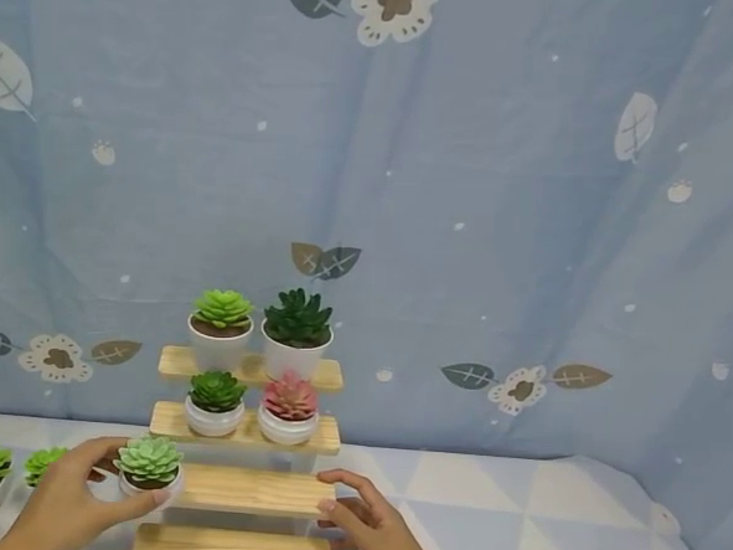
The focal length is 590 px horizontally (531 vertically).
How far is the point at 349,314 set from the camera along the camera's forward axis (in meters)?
0.735

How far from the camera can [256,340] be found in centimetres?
62.2

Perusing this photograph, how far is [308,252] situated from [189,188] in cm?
15.3

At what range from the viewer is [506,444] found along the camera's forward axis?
90.8 cm

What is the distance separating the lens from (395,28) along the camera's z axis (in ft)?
1.890

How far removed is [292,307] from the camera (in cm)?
58.6

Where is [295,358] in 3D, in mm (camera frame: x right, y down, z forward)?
(-71, 94, 605)

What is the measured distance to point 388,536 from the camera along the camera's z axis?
1.813 ft

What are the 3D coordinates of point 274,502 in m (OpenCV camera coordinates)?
(-0.086, 0.249, 0.556)

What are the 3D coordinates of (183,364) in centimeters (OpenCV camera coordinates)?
(-19.2, 10.4, 60.2)

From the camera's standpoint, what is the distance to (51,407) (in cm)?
71.3

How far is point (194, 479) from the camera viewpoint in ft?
1.886

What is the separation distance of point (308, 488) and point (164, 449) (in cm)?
17.2

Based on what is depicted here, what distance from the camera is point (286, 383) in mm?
576

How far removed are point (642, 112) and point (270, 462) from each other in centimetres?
58.9
